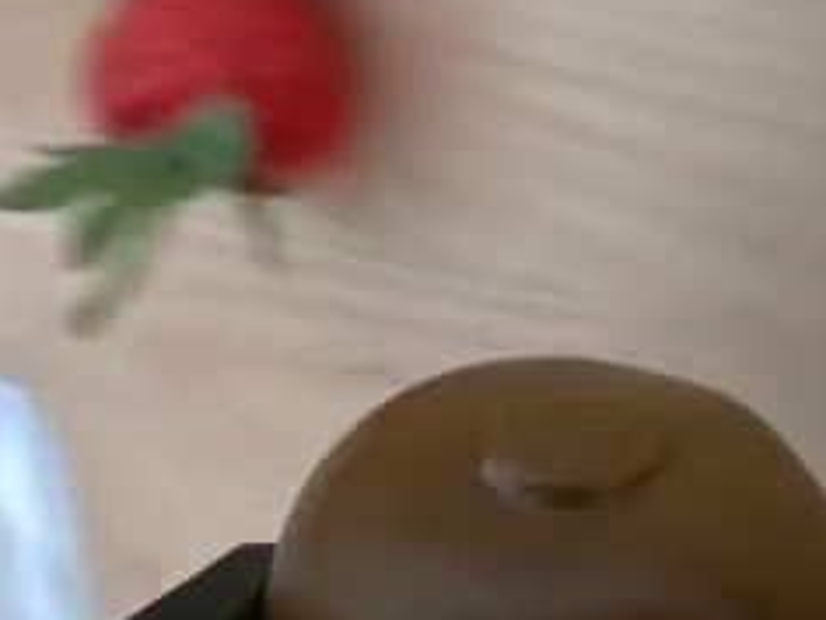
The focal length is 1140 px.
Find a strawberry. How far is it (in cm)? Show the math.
Pixel: (218, 89)
Opposite edges: (89, 51), (275, 194)
Size in pixels = √((275 - 89)² + (194 - 51)²) = 235 px
Actual size ≈ 2.8 cm
Distance from the camera = focal length · actual size / size in pixels = 1140 · 2.8 / 235 = 13.6 cm
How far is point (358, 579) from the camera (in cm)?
8.6
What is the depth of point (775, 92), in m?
0.12
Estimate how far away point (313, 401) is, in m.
0.18
